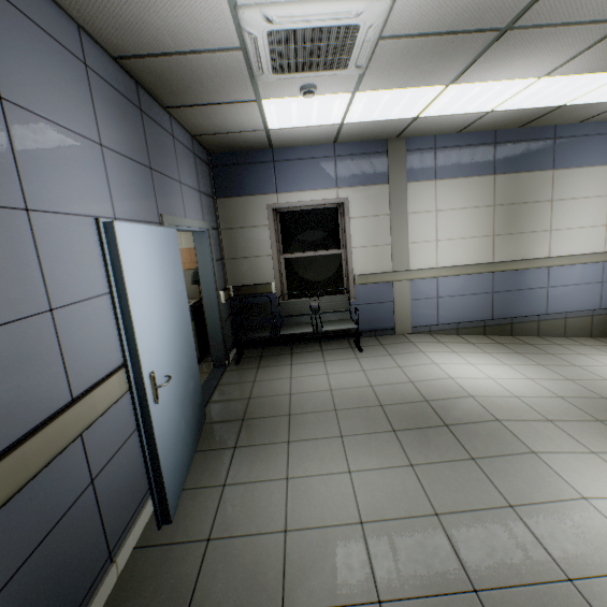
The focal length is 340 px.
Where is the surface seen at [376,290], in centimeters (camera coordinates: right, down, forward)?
(129, -23, 602)

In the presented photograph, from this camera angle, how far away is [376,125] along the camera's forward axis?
4.75 m

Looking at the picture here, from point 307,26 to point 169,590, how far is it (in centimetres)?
356

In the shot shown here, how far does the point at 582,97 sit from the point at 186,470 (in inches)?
244

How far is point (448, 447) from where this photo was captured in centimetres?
291

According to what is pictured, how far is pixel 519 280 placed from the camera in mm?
6044

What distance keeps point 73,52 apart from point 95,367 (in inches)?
76.2

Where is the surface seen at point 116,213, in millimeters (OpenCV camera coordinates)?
(-1327, -642, 2475)

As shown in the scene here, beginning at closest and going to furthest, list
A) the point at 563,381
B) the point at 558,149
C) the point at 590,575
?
the point at 590,575
the point at 563,381
the point at 558,149

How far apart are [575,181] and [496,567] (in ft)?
20.8

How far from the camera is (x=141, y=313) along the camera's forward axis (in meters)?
2.24

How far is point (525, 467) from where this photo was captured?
2583 mm

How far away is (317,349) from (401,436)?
273 centimetres

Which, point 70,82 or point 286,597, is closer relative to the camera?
point 286,597

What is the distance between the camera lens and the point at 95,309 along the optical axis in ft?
6.93

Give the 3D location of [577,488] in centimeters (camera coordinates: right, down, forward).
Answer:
(190, 128, 234)

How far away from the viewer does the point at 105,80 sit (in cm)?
250

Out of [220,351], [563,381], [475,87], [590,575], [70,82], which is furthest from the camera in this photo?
[220,351]

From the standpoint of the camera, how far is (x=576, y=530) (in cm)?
203

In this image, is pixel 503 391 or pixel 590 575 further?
pixel 503 391

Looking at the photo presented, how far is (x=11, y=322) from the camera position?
1506 millimetres

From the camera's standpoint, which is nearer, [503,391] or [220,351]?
[503,391]

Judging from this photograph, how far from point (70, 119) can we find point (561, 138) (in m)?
6.87
